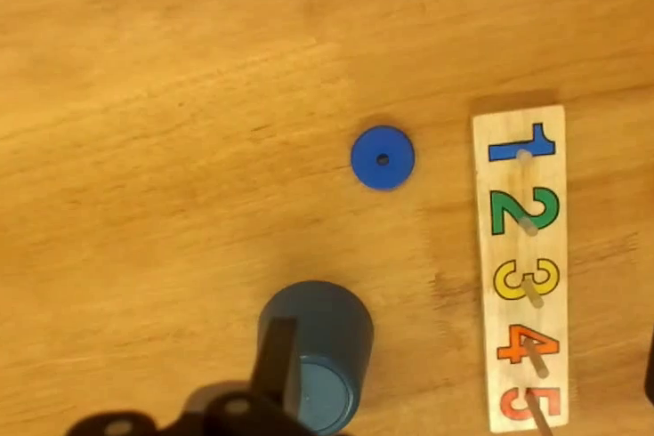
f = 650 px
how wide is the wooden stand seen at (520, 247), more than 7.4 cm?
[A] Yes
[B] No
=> [B]
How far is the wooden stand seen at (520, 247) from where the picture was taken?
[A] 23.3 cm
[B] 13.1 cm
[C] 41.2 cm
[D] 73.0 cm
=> [C]
